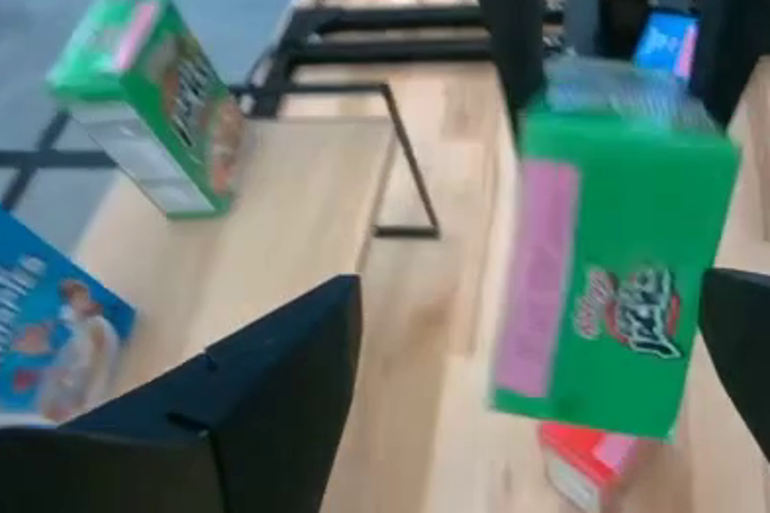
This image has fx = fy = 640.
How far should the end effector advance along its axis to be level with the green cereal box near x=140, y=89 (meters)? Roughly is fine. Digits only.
0.23
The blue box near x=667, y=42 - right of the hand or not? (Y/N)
Y
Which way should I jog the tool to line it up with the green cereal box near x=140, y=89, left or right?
left
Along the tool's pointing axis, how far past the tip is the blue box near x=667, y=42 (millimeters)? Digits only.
395
